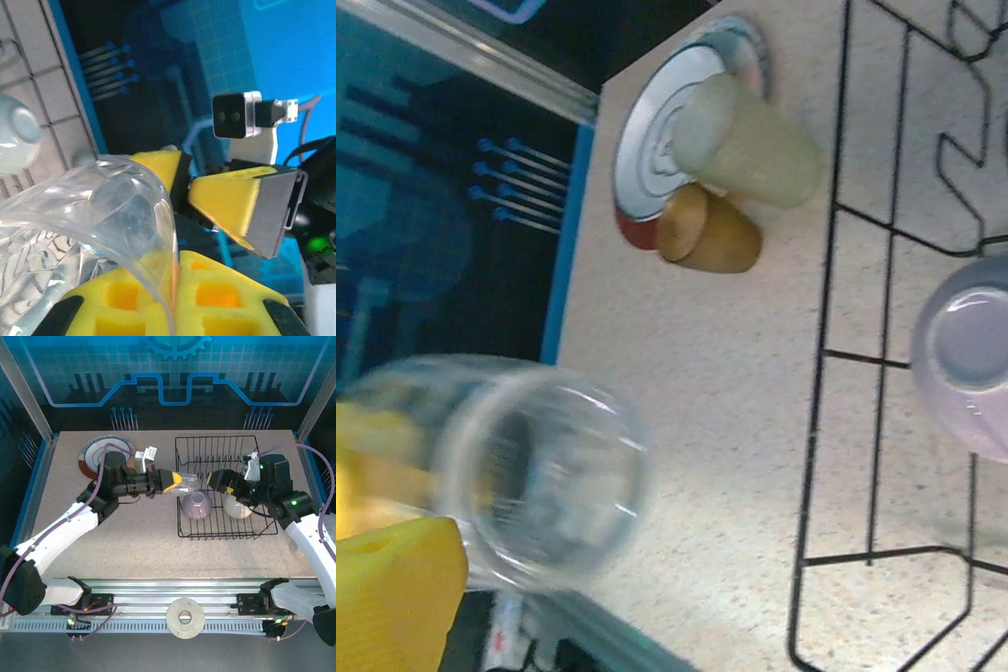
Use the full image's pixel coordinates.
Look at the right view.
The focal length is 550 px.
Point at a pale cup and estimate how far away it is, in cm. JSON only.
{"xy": [747, 140], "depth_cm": 40.4}
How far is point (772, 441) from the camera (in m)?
0.460
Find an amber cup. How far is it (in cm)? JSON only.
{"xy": [710, 230], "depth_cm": 45.7}
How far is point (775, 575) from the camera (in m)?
0.432
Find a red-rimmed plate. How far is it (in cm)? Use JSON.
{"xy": [646, 175], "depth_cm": 63.8}
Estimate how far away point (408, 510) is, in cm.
14.2
